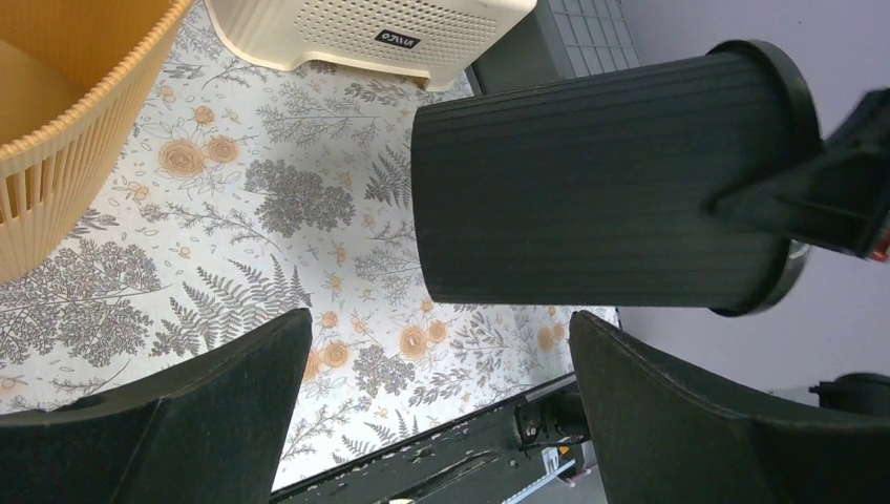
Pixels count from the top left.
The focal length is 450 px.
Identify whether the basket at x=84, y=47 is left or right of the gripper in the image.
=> left
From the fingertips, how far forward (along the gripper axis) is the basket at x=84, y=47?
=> 27.3 cm
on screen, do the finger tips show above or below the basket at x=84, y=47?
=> below
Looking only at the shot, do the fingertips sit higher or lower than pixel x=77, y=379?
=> higher
